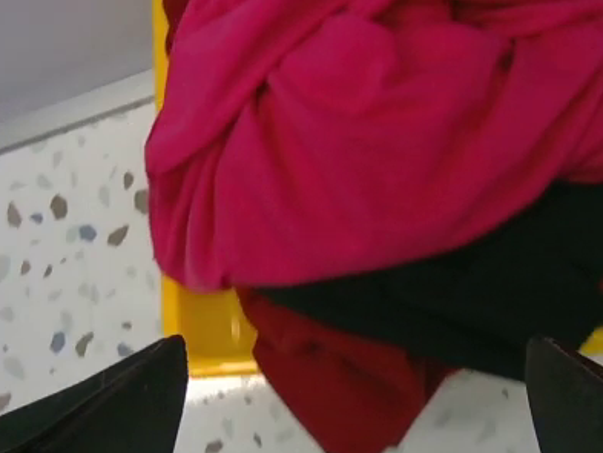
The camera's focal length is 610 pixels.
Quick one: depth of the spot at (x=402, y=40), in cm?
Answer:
23.6
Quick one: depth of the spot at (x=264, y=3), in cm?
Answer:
25.7
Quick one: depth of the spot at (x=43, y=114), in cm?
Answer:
48.1
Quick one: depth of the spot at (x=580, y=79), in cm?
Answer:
23.2
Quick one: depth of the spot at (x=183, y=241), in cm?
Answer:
31.0
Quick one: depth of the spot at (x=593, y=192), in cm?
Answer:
25.1
